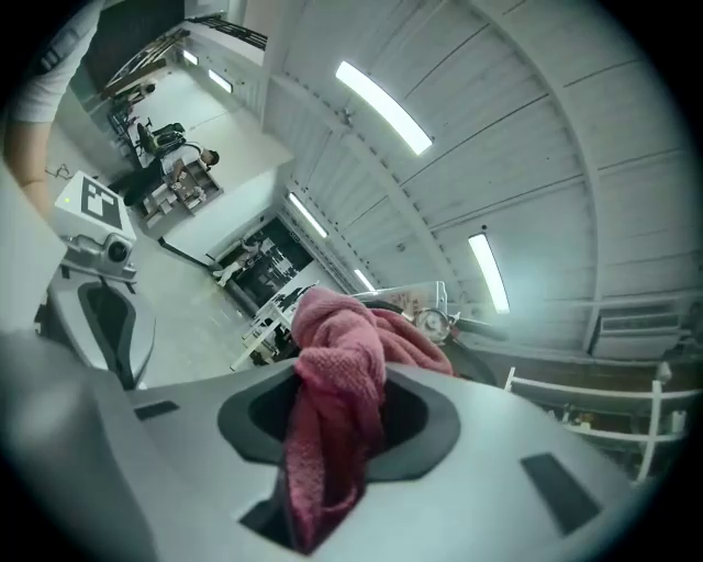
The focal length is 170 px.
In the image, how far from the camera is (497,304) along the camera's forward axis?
6.058ft

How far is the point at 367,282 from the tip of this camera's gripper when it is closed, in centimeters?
408.7

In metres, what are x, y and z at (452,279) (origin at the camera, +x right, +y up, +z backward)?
(1.801, 0.002, -2.587)

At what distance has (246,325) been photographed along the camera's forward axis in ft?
11.32

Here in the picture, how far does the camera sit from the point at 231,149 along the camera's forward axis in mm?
2440

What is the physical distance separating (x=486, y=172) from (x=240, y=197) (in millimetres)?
4026

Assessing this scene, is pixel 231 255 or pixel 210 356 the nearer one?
pixel 210 356

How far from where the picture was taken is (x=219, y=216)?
277.9 centimetres

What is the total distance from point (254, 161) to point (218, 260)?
320.0 cm

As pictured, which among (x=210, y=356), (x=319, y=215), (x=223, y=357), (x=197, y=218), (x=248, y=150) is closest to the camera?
(x=210, y=356)

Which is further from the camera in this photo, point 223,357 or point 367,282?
point 367,282

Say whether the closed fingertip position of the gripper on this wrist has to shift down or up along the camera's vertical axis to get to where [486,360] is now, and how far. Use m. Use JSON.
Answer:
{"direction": "down", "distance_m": 1.514}

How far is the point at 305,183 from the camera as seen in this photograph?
3568 mm

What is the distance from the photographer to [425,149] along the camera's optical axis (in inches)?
50.40

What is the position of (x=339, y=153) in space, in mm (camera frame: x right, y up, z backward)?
(-129, 2134, -2398)

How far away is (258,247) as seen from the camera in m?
4.86

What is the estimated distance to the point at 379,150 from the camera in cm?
196.6

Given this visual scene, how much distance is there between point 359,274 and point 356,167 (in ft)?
8.05

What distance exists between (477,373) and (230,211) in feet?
19.27

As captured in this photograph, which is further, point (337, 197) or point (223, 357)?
point (337, 197)

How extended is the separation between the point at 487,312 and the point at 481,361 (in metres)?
0.99

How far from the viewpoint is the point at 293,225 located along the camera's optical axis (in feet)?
16.62

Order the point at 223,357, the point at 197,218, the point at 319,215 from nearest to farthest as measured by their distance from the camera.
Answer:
the point at 223,357 < the point at 197,218 < the point at 319,215

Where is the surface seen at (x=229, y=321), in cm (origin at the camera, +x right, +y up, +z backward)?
(-233.4, -82.0, -281.3)

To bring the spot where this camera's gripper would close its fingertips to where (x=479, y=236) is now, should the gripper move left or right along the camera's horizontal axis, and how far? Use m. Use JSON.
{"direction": "right", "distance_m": 1.460}

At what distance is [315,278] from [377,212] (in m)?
3.08

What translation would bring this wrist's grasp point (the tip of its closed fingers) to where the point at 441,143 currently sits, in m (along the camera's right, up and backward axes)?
(1.066, 1.602, -1.311)
